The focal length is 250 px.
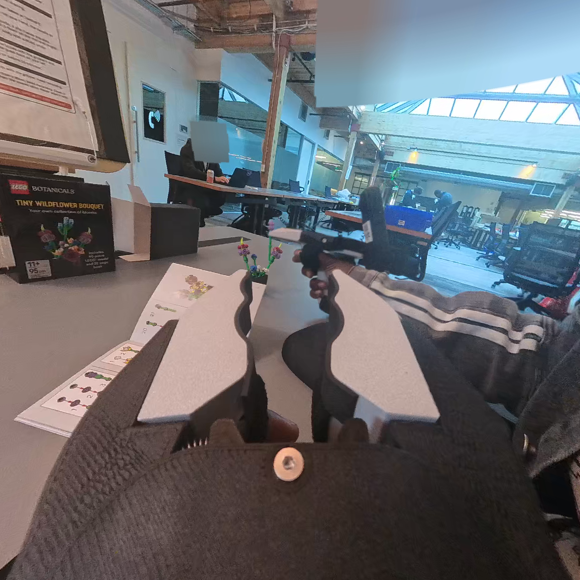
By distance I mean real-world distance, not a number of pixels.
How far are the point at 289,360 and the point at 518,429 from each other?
0.742ft

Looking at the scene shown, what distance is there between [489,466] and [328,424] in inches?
7.00

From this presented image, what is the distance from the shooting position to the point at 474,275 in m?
4.40

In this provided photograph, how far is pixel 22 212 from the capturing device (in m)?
0.31

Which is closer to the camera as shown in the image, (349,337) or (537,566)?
(537,566)

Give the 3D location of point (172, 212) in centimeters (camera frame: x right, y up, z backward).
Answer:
(-22.8, 14.8, -49.2)

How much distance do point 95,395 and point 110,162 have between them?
1.471ft

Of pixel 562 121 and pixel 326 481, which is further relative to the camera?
pixel 562 121

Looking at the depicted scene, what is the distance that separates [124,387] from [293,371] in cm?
21.0

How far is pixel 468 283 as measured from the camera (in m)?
3.90

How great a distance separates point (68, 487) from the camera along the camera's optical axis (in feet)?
0.16

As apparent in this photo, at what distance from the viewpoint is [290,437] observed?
0.627ft

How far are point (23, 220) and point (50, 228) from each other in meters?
0.03

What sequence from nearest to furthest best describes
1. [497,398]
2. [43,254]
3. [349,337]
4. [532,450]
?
1. [349,337]
2. [532,450]
3. [497,398]
4. [43,254]

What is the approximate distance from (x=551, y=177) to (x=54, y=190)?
24.336 ft

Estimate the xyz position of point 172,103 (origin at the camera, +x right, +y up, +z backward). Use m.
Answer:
(-2.170, 3.423, -4.692)

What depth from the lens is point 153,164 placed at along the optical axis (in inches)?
187.08

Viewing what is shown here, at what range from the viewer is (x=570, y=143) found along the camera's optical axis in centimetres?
456.7

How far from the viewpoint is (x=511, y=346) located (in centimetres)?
28.9

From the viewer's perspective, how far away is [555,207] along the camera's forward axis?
16.310 feet

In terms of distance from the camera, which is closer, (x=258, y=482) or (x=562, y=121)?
(x=258, y=482)

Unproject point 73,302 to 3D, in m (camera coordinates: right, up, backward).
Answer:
(-0.267, -0.016, -0.311)

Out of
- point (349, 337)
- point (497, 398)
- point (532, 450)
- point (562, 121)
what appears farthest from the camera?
point (562, 121)
